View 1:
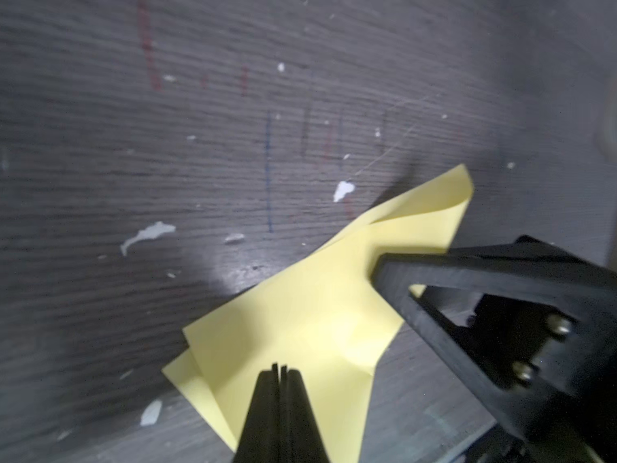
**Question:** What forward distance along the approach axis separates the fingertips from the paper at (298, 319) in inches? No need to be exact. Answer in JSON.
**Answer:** {"estimate_in": 1}

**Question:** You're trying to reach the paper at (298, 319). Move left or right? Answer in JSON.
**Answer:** {"estimate": "right"}

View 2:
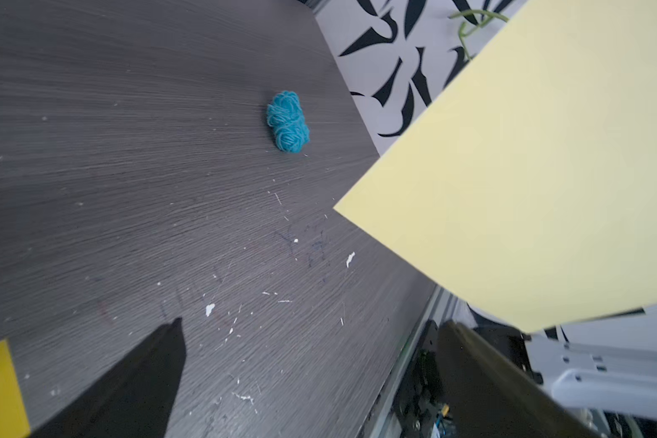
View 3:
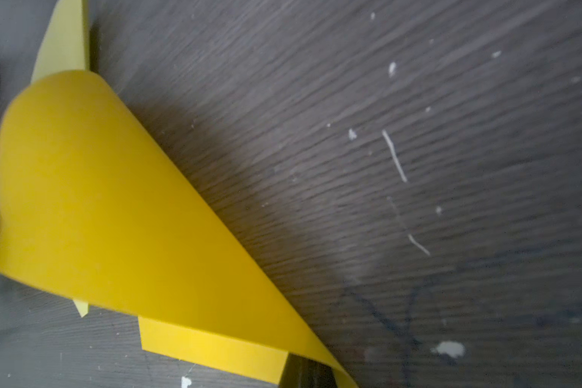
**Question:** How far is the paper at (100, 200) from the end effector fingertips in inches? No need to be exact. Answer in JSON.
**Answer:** {"estimate_in": 4}

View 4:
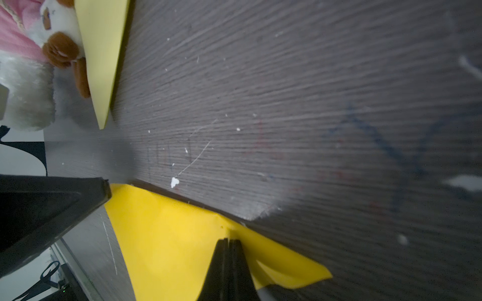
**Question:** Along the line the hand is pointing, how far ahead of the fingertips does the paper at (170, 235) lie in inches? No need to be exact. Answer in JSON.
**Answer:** {"estimate_in": 1}

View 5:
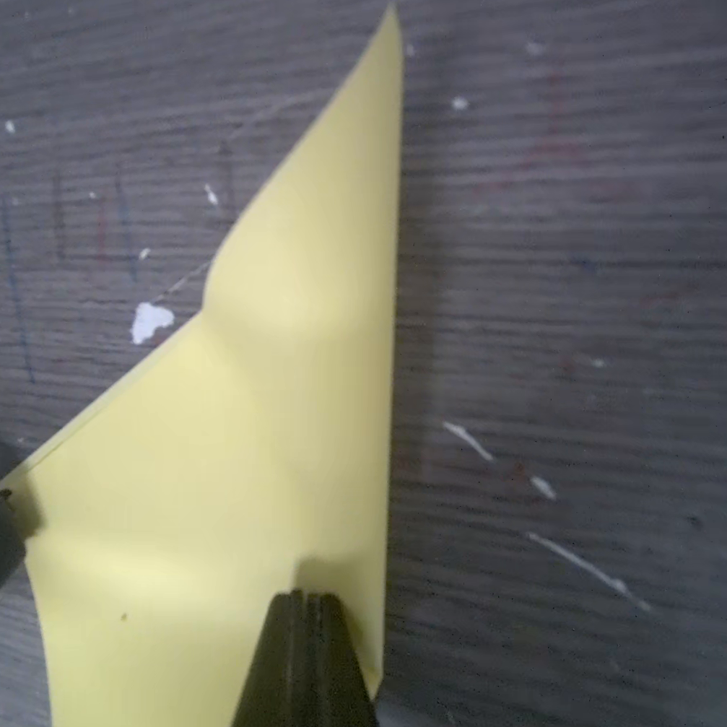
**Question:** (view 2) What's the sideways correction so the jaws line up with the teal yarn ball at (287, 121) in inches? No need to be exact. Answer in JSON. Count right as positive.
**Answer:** {"right_in": -1}

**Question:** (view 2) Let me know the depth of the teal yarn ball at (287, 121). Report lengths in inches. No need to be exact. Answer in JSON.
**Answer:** {"estimate_in": 16}

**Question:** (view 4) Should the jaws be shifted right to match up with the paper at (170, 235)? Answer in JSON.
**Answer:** {"estimate": false}

